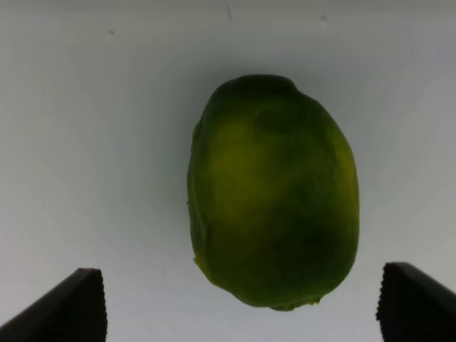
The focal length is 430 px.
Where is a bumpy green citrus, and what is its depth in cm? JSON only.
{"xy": [274, 193], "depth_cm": 11.8}
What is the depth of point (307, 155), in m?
0.123
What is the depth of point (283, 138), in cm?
12.1
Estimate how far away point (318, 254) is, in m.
0.124
